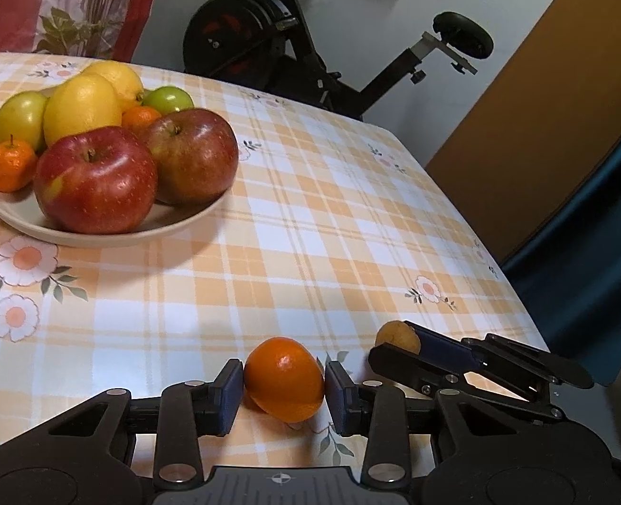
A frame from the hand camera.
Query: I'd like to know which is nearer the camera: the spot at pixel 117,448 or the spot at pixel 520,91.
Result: the spot at pixel 117,448
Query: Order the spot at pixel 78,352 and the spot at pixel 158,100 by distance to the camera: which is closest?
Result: the spot at pixel 78,352
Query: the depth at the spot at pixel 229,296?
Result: about 203 millimeters
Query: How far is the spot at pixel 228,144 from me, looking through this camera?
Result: about 204 millimeters
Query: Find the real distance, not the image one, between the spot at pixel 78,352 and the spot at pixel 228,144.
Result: about 144 millimeters
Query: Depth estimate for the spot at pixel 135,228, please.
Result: about 183 millimeters
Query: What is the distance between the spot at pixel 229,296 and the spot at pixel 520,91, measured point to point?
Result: about 794 millimeters
